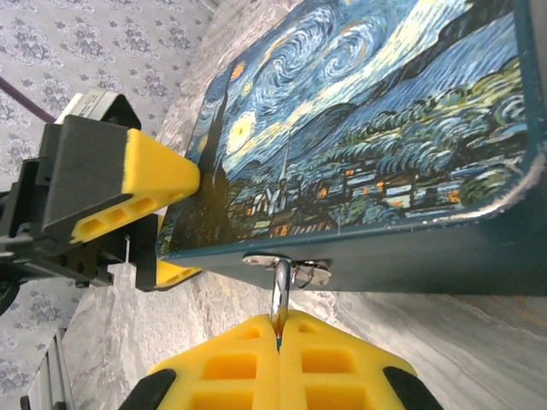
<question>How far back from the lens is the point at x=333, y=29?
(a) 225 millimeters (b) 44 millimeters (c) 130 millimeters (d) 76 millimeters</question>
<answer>(c)</answer>
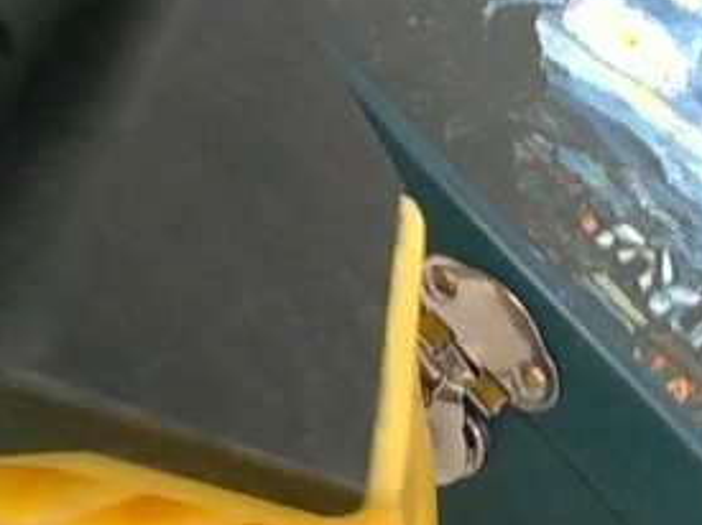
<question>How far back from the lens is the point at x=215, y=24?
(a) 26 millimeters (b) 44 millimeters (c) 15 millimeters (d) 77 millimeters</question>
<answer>(d)</answer>
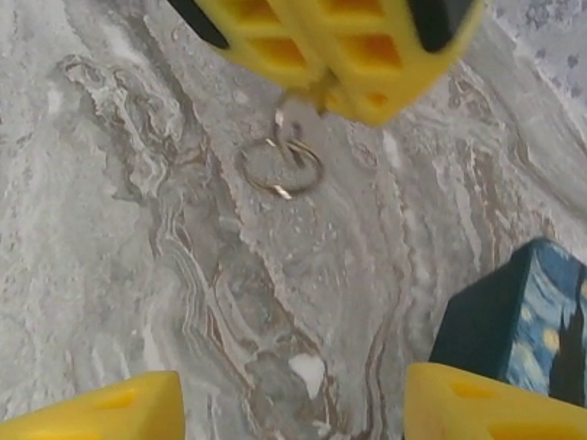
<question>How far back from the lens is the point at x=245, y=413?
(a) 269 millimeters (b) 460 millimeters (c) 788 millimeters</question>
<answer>(a)</answer>
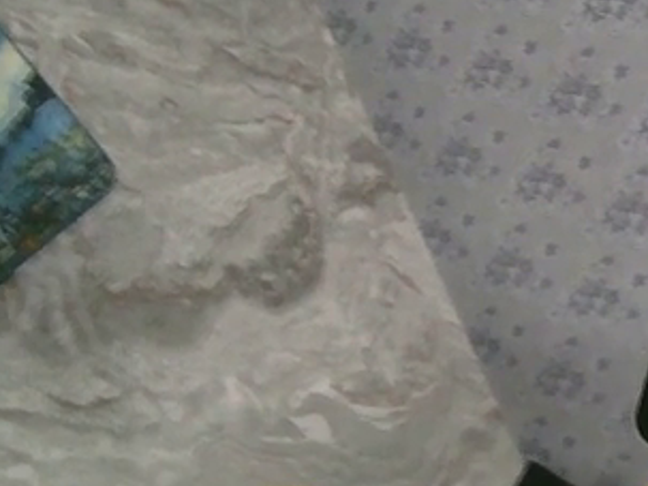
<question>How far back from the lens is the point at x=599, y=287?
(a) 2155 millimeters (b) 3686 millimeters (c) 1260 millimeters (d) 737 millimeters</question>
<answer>(d)</answer>
